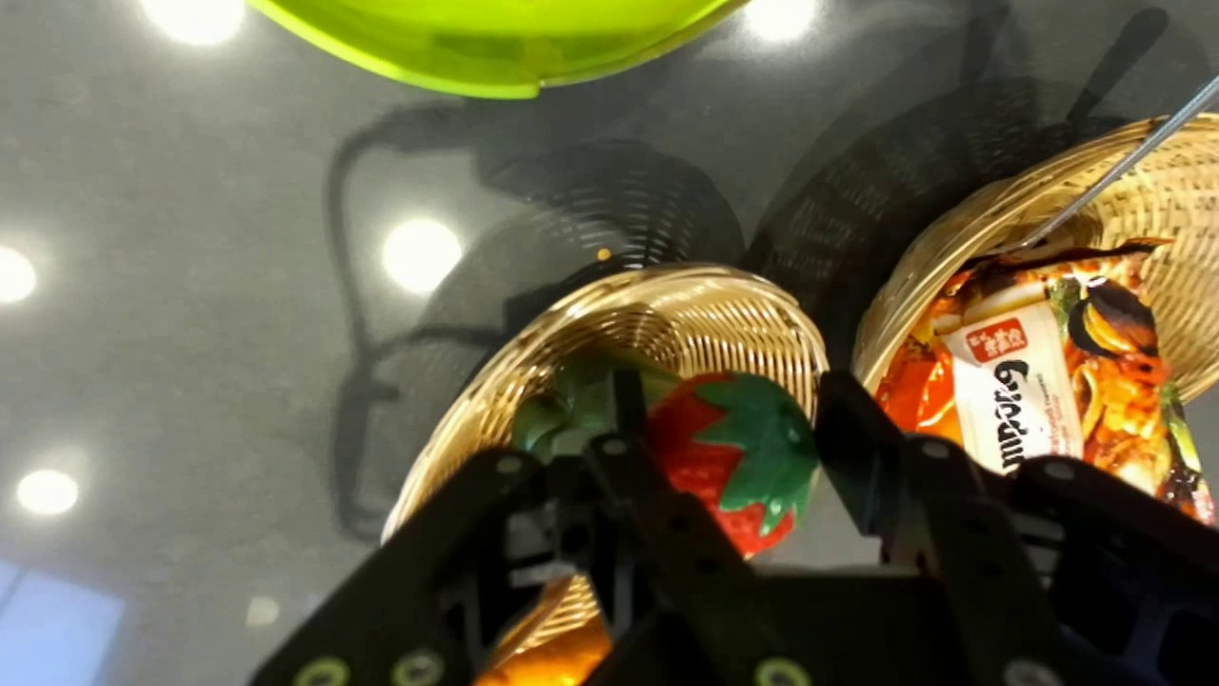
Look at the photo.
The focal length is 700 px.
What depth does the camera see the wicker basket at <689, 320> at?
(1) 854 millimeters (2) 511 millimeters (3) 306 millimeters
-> (3) 306 millimeters
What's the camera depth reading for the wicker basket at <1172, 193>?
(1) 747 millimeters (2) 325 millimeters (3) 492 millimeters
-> (2) 325 millimeters
